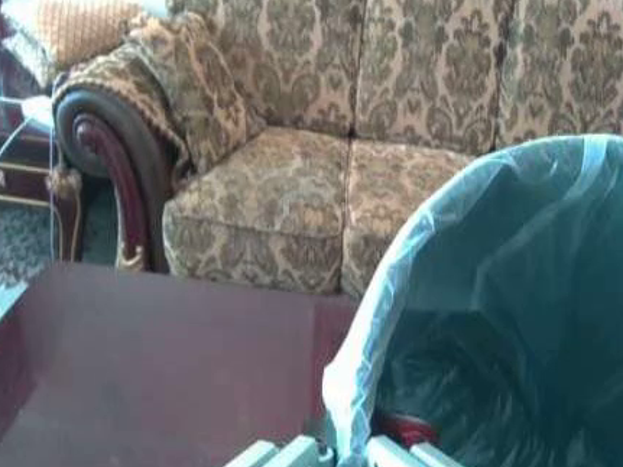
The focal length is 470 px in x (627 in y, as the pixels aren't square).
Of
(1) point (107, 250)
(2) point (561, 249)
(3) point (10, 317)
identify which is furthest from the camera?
(1) point (107, 250)

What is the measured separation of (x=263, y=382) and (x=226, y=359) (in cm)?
8.2

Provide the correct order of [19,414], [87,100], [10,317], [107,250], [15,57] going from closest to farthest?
[19,414]
[10,317]
[87,100]
[107,250]
[15,57]

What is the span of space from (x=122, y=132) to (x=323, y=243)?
0.619 meters

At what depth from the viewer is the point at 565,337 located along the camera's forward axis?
0.947 ft

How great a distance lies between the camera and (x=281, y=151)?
1645mm

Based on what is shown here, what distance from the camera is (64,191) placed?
1455 millimetres

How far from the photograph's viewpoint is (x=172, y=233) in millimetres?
1401

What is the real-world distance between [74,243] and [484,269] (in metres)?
1.576

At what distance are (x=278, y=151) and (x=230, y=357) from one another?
89.4 centimetres

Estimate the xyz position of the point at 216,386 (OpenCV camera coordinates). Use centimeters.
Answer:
(-15.9, 19.2, 77.5)

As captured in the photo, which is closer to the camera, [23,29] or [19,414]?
[19,414]

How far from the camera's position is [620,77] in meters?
1.689

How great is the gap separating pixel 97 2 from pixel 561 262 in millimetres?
1906

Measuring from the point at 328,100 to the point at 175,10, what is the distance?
61.9cm

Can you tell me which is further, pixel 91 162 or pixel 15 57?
pixel 15 57

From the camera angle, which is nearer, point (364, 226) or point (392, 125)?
point (364, 226)

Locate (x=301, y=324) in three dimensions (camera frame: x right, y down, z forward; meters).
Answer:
(-0.019, 0.135, 0.924)

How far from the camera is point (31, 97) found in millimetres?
1666

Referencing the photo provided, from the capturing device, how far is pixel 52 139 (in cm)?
145.8

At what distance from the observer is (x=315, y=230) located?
1.358 metres

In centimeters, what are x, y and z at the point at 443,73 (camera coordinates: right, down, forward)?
(48.6, -44.0, 175.8)

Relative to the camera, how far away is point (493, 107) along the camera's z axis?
69.65 inches
